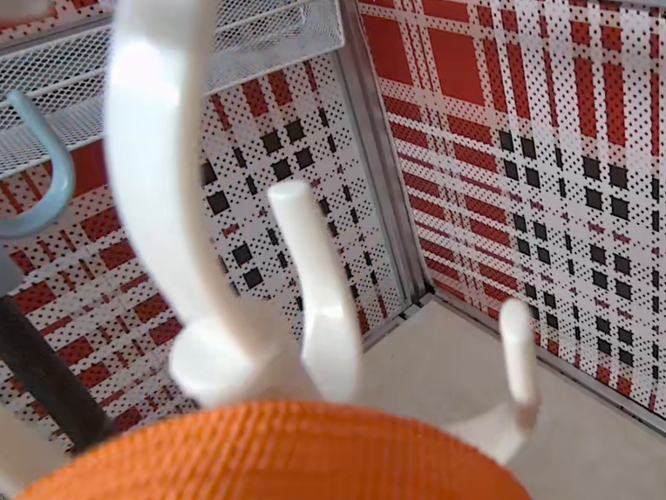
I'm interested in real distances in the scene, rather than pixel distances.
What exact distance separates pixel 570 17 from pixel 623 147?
0.112 metres

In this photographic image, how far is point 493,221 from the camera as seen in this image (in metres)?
0.694

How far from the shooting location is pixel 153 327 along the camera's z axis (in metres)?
0.740

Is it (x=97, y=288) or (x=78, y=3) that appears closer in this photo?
(x=78, y=3)

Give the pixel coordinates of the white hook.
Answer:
[248, 359]

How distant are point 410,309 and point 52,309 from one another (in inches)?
16.50

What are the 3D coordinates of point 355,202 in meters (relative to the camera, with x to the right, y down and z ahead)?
(0.036, -0.060, 0.825)

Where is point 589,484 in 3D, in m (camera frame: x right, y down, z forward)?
(0.259, 0.228, 0.554)

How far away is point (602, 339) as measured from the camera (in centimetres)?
63.6

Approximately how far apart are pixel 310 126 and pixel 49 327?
325mm

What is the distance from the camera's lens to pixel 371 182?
821mm

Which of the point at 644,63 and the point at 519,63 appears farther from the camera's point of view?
the point at 519,63

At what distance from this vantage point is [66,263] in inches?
26.49

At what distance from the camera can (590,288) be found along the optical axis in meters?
0.607

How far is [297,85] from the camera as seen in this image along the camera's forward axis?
2.404 ft

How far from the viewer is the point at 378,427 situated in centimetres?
7.7

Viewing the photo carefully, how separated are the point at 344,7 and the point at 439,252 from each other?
0.326 m

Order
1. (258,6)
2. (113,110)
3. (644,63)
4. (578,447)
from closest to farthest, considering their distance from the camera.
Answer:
(113,110) → (644,63) → (578,447) → (258,6)
